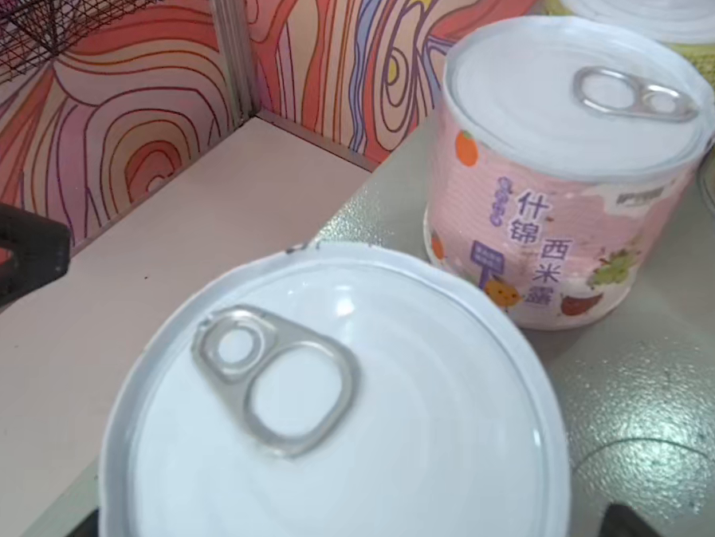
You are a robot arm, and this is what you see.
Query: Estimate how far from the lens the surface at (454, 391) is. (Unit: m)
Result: 0.095 m.
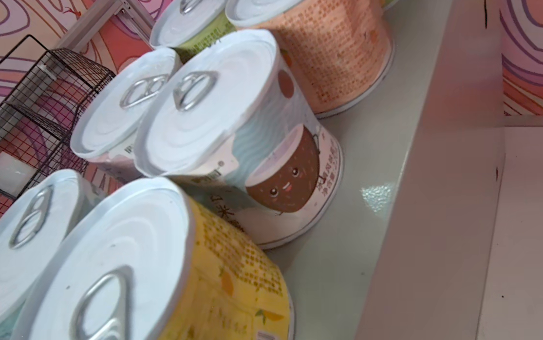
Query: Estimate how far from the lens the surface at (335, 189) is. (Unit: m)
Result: 0.155 m.
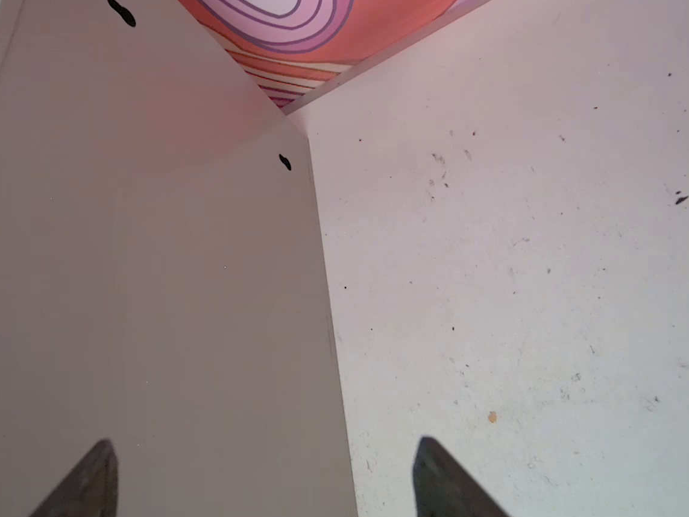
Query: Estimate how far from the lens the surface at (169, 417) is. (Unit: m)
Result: 0.214 m.
